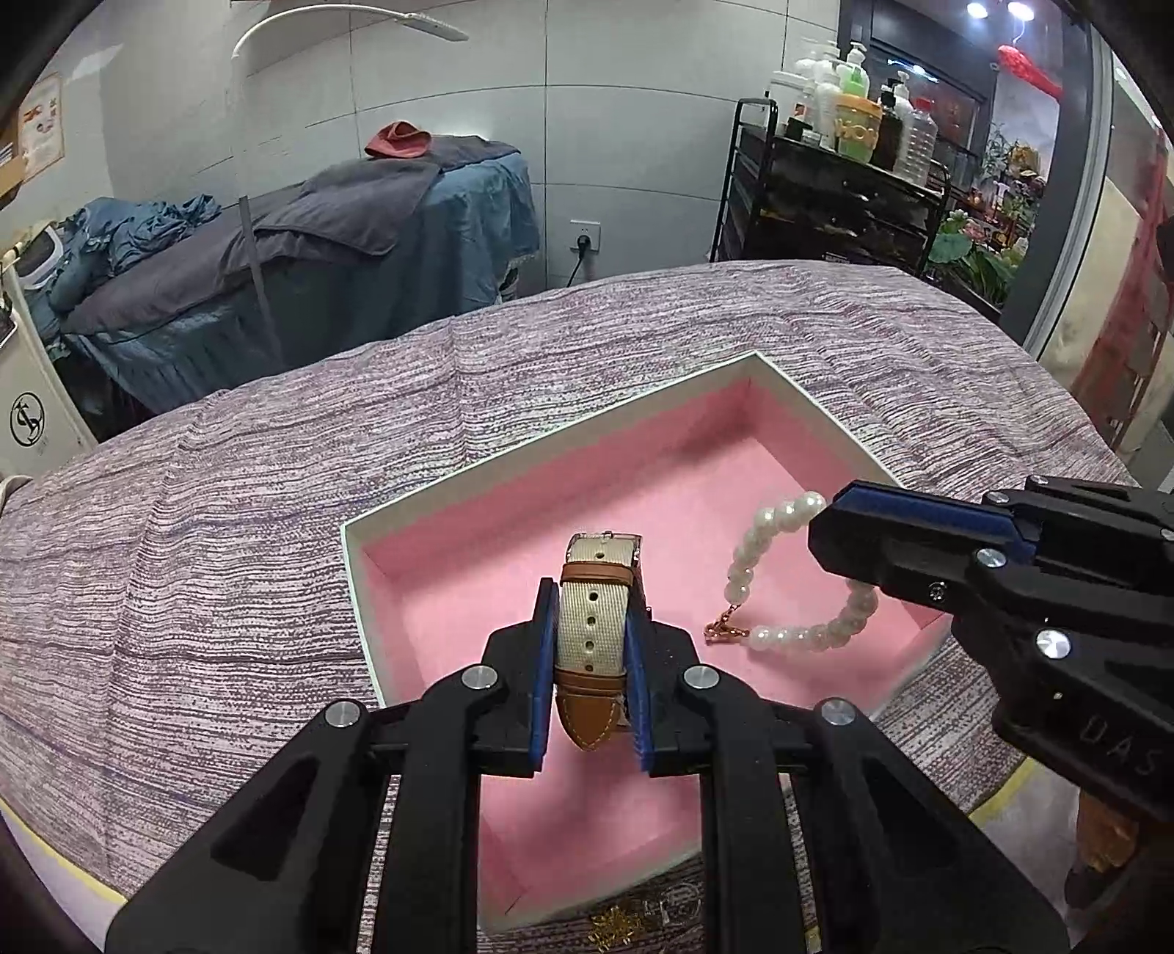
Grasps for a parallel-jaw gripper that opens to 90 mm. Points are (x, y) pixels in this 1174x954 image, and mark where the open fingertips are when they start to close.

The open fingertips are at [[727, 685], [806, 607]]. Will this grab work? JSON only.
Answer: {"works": true}

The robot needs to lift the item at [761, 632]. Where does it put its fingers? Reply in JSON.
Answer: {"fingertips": [[751, 667], [783, 619]]}

